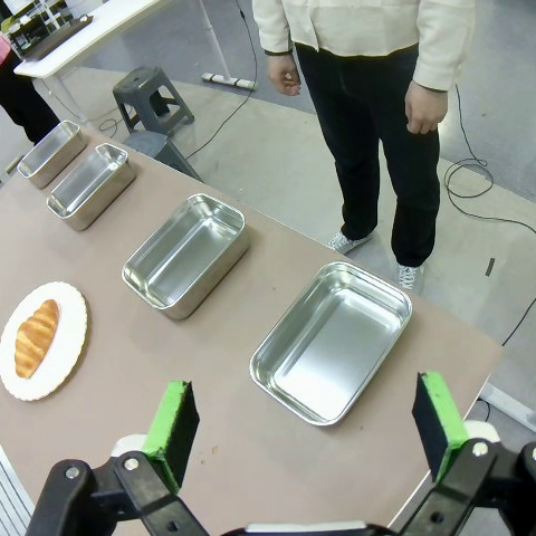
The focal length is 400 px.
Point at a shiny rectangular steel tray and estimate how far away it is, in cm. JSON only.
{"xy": [324, 351], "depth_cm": 50.5}
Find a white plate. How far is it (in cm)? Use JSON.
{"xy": [66, 346], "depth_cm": 58.3}
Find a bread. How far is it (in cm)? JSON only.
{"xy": [36, 332], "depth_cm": 58.5}
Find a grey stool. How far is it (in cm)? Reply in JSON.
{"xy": [139, 89], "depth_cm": 193.3}
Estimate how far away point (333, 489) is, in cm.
41.4
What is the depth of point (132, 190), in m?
0.752
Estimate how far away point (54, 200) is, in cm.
73.9
